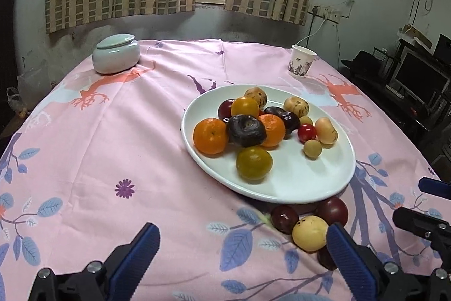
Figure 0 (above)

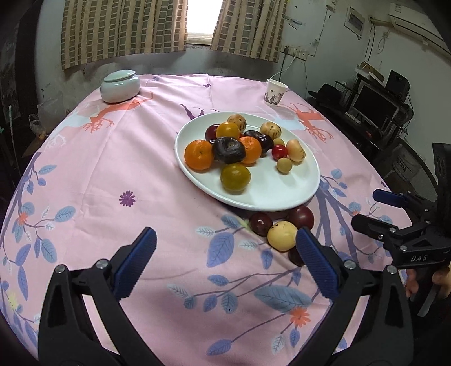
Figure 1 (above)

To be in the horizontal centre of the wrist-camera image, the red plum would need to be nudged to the left.
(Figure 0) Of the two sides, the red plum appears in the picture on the right.
